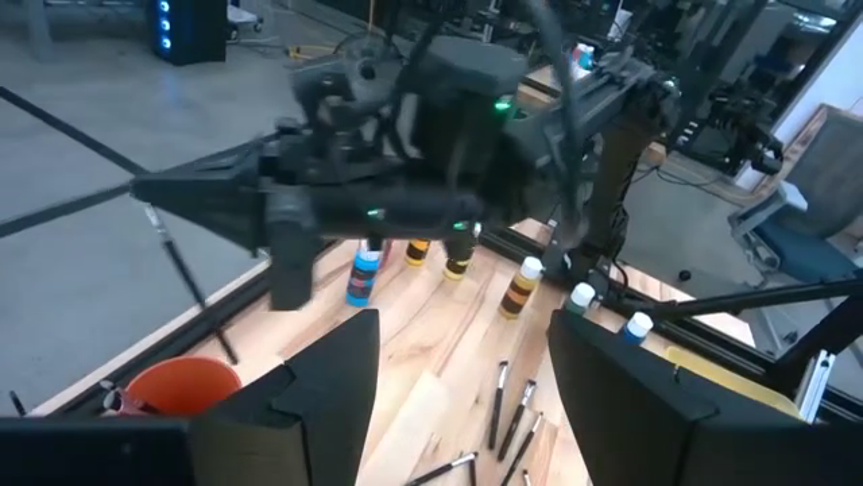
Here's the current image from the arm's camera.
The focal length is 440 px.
The cup at [170, 392] — how far ahead of the fingertips along the approach axis? 19 cm
State whether the cup at [170, 392] appears left or right of the gripper. Left
Based on the hand-eye camera, up or down to aim at the cup at [170, 392]? Down
